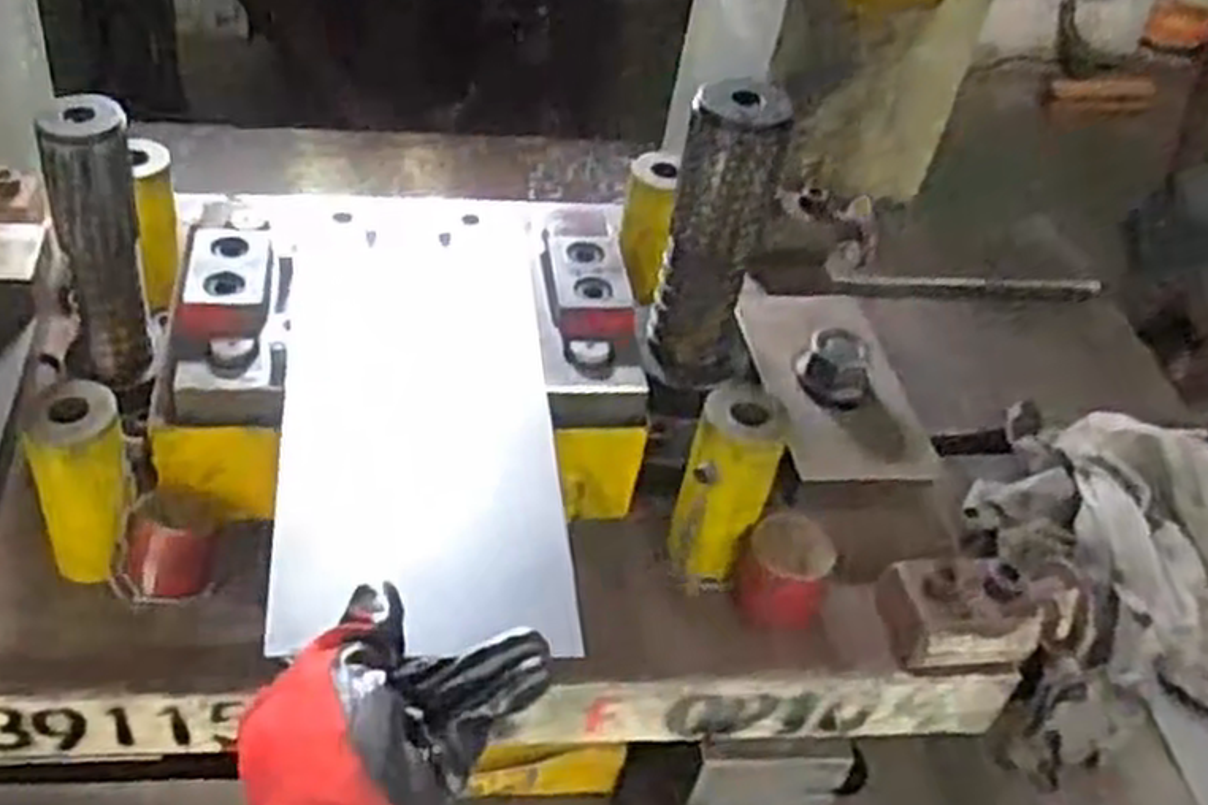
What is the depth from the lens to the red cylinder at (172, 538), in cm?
53.9
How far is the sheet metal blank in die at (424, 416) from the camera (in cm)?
53.9
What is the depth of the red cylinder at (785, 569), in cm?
56.1
